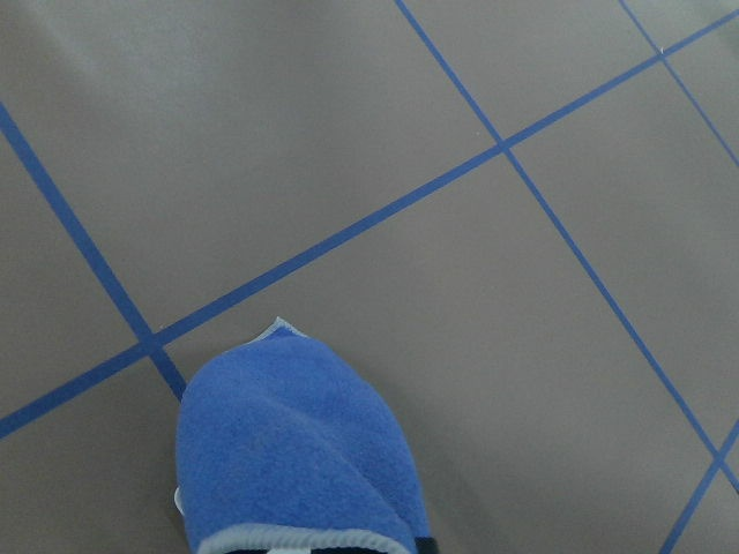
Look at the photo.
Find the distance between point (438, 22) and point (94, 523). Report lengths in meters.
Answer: 0.503 m
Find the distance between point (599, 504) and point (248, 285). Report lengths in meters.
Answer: 0.336 m
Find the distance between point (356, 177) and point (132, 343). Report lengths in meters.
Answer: 0.210 m
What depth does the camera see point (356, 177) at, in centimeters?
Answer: 43.4 cm
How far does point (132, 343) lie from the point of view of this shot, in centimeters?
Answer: 32.8 cm
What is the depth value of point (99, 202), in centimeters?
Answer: 34.4 cm
